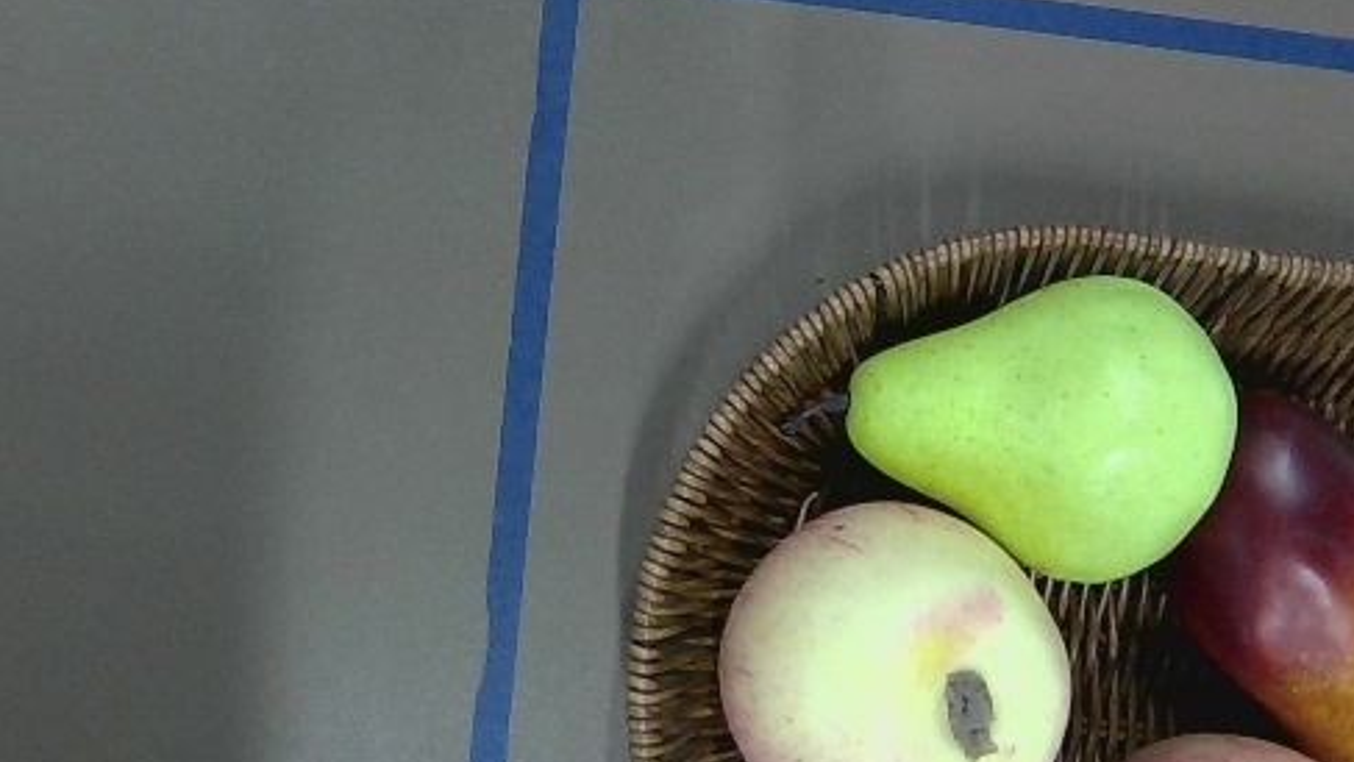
Could you tell me the width of the green pear at <1069, 418>? A rough figure will do.
Answer: 8 cm.
